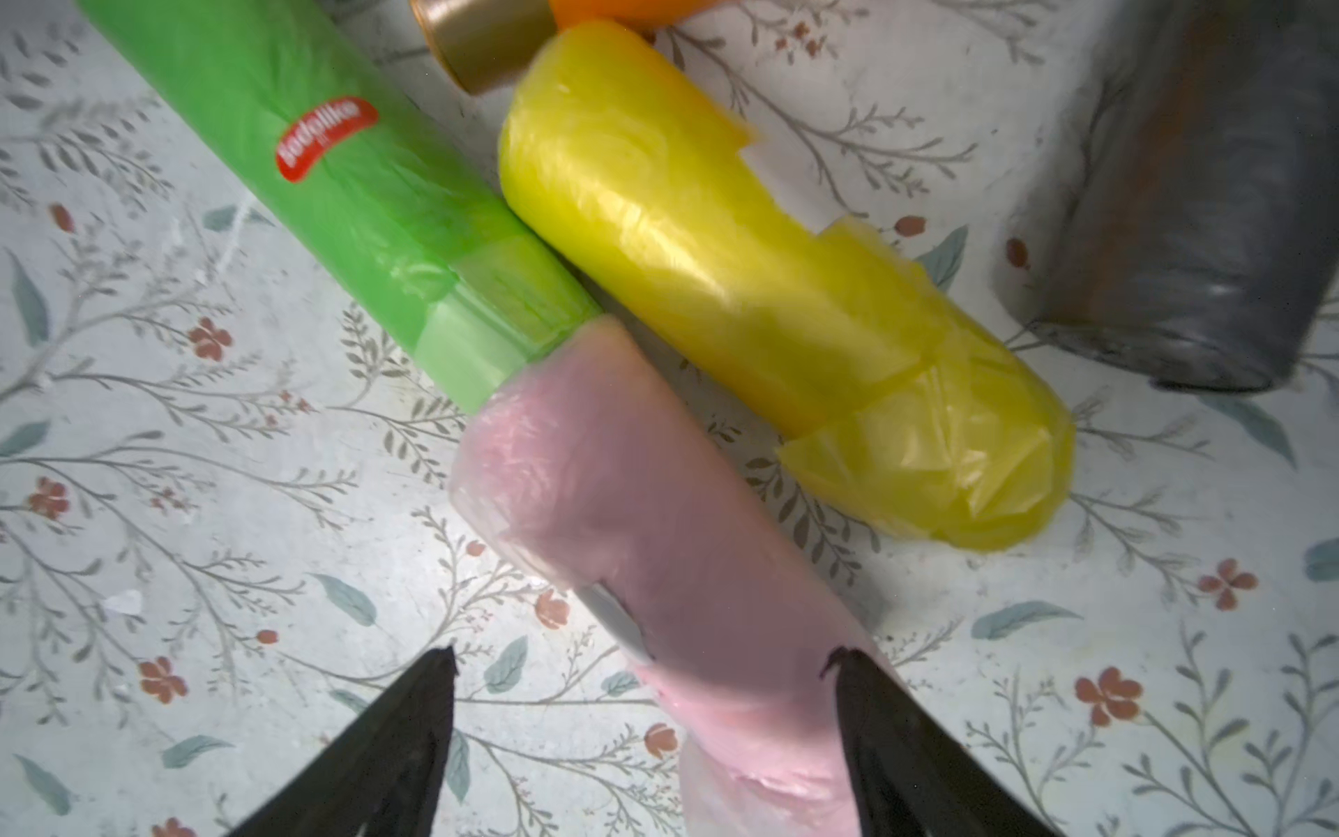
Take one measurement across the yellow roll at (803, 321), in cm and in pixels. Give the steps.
Actual size ≈ 13.9 cm
Endpoints: (533, 65), (1029, 535)
Apparent size = √((1029 - 533)² + (535 - 65)²) = 683 px
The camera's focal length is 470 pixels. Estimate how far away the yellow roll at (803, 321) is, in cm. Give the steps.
Depth = focal length × actual size / apparent size = 470 × 13.9 / 683 = 9.6 cm
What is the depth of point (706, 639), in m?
0.10
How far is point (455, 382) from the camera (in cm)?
11.5
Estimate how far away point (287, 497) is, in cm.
16.4
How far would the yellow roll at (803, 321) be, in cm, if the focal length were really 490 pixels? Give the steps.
Depth = focal length × actual size / apparent size = 490 × 13.9 / 683 = 10.0 cm
